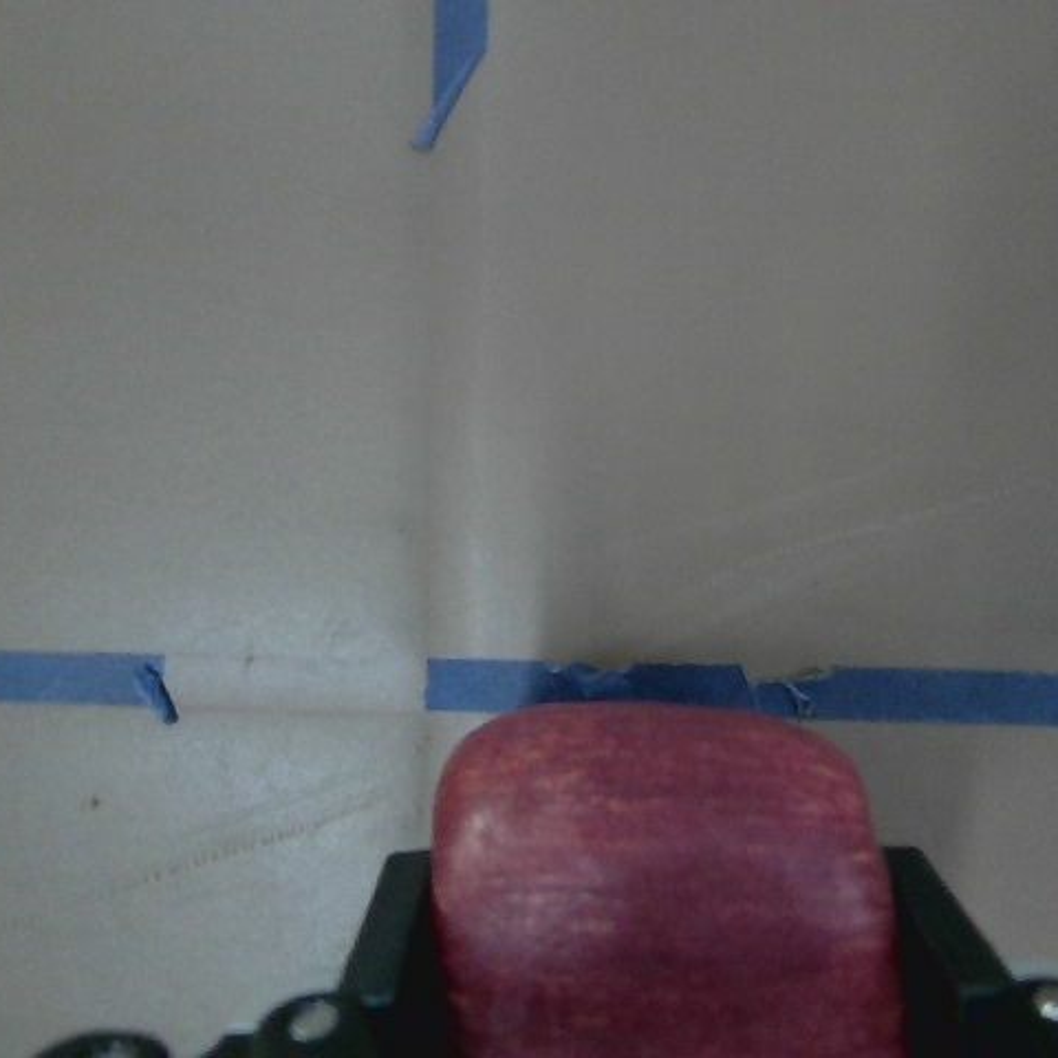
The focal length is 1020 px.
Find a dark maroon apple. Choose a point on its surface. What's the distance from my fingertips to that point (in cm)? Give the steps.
Where the fingertips would meet: pixel (653, 905), depth ≈ 16.0 cm
Dark maroon apple: pixel (662, 882), depth ≈ 13.1 cm
Ahead = object depth − fingertip depth = 13.1 − 16.0 = -2.9 cm
Right of the fingertips ≈ -0.1 cm
Down from the fingertips ≈ -1.4 cm
Distance = √(ahead² + right² + down²) = √((-2.9)² + (-0.1)² + (-1.4)²) = 3.2 cm
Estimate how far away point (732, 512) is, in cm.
19.0
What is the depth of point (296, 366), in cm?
19.4
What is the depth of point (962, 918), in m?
0.13
